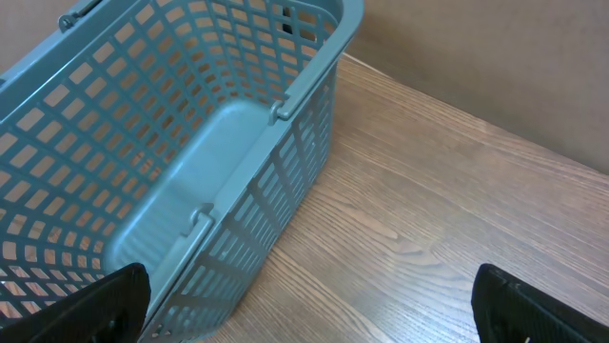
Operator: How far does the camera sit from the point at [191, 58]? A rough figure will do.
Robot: I'd estimate 47 centimeters.
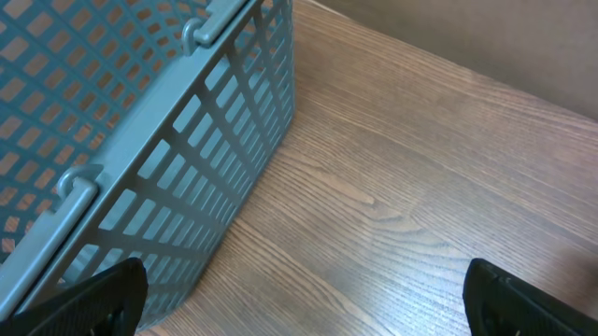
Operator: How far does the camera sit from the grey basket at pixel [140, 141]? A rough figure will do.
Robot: I'd estimate 15 centimeters.
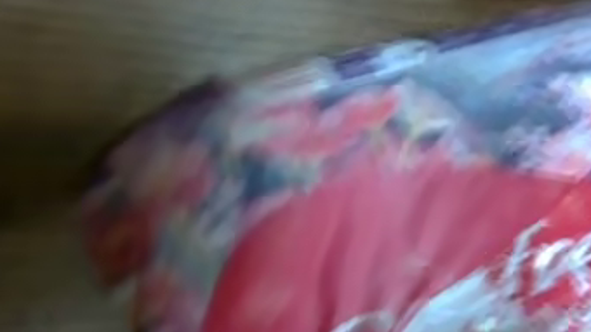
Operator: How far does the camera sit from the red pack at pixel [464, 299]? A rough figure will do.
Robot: I'd estimate 10 centimeters.
